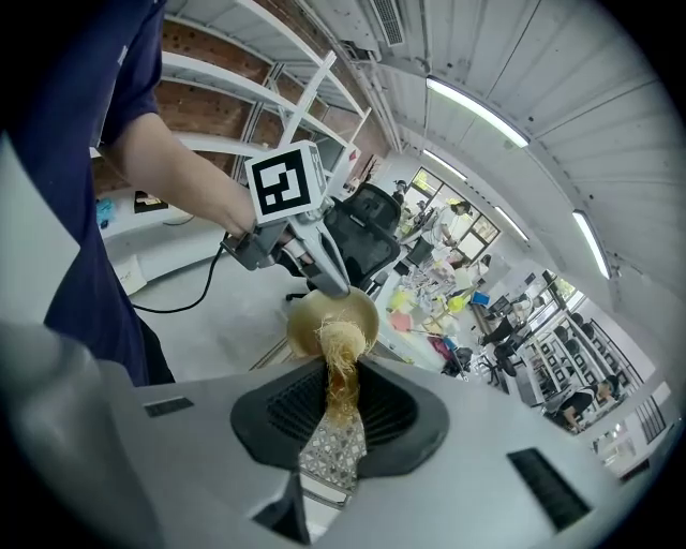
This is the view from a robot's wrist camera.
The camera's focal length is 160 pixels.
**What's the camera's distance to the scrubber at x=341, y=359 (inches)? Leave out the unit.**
3.7

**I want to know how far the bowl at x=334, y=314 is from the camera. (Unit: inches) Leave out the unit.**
8.9

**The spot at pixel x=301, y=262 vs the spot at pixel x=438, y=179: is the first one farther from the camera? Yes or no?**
no

